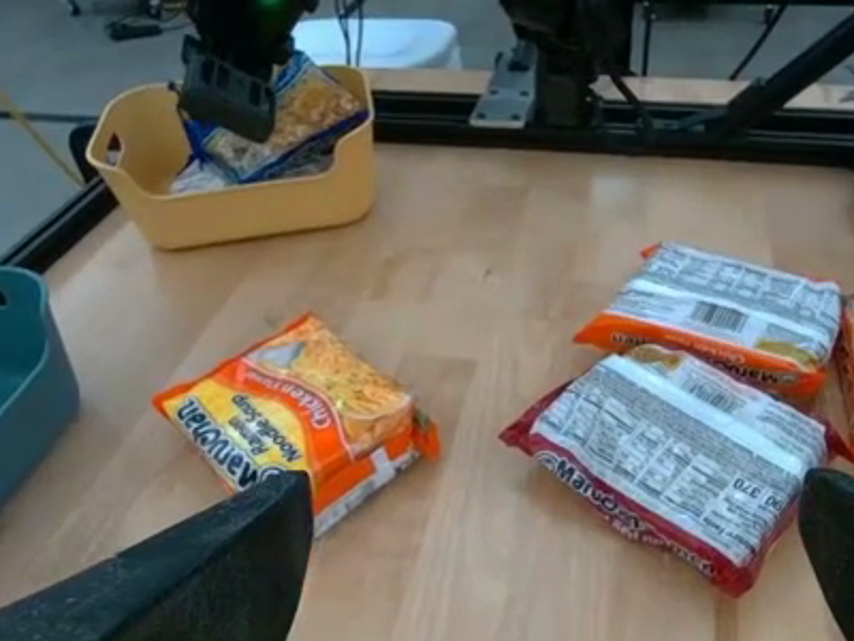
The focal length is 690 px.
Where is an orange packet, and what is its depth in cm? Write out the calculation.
Pixel: (712, 306)
Opposite edges: (620, 291), (830, 346)
Size in the image = √((830 − 620)² + (346 − 291)²) = 217 px
Physical size ≈ 12.1 cm
Distance = focal length × physical size / size in the image = 690 × 12.1 / 217 = 38.5 cm
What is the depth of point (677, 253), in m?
0.45
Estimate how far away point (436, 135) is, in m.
0.63
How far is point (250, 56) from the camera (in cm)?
44.2
